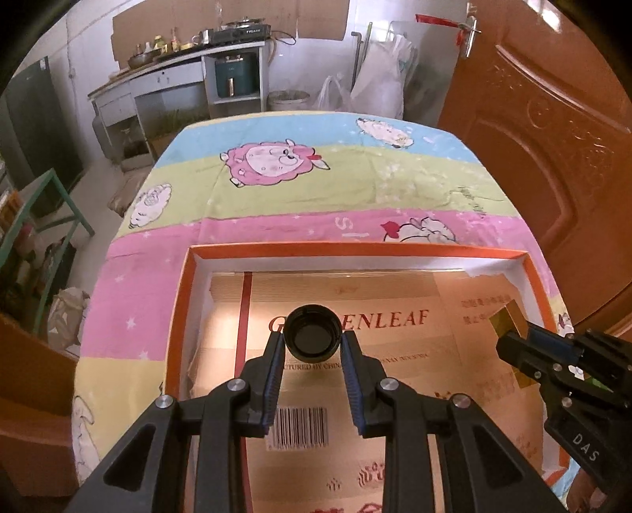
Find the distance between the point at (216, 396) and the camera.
0.071 meters.

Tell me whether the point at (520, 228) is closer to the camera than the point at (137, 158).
Yes.

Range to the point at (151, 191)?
0.233 meters.

